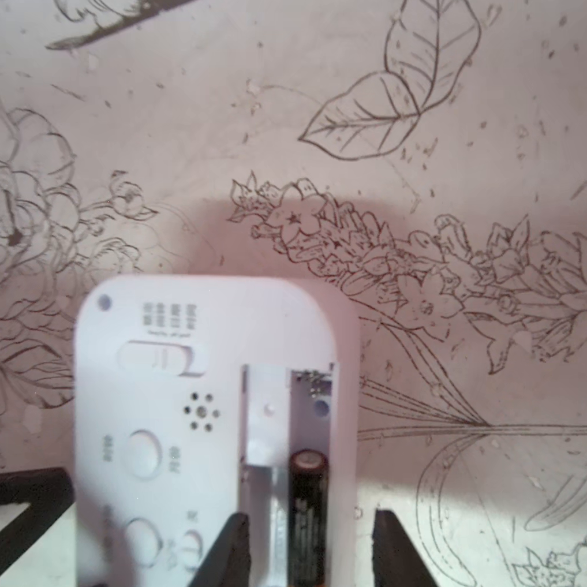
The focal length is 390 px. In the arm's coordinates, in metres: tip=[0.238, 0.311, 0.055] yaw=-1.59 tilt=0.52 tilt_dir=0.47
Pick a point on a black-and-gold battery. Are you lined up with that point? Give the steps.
Black-and-gold battery: at (307, 527)
Spot straight below the gripper: (314, 534)
Error right in the picture ≈ -0.001 m
Error up in the picture ≈ 0.002 m
Picture right, in the arm's axes = (cos(yaw), sin(yaw)) = (cos(-1.59), sin(-1.59)) = (-0.019, -1.000)
Picture up, in the arm's axes = (-sin(yaw), cos(yaw)) = (1.000, -0.019)
Move = error right × picture right + error up × picture up = -0.001 × (-0.019, -1.000) + 0.002 × (1.000, -0.019) = (0.002, 0.001) m
Target = tip + move = (0.238, 0.311) + (0.002, 0.001) = (0.240, 0.312) m
Length of the move = √(0.002² + 0.001²) = 0.002 m
Lined up (within 0.02 m)? 0.002 < 0.02, so yes
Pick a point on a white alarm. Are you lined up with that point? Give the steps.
White alarm: at (155, 406)
Spot straight below the gripper: (314, 534)
Error right in the picture ≈ -0.042 m
Error up in the picture ≈ 0.028 m
Picture right, in the arm's axes = (cos(yaw), sin(yaw)) = (cos(-1.59), sin(-1.59)) = (-0.019, -1.000)
Picture up, in the arm's axes = (-sin(yaw), cos(yaw)) = (1.000, -0.019)
Move = error right × picture right + error up × picture up = -0.042 × (-0.019, -1.000) + 0.028 × (1.000, -0.019) = (0.029, 0.041) m
Target = tip + move = (0.238, 0.311) + (0.029, 0.041) = (0.267, 0.352) m
Length of the move = √(0.029² + 0.041²) = 0.050 m
Lined up (within 0.02 m)? 0.050 ≥ 0.02, so no
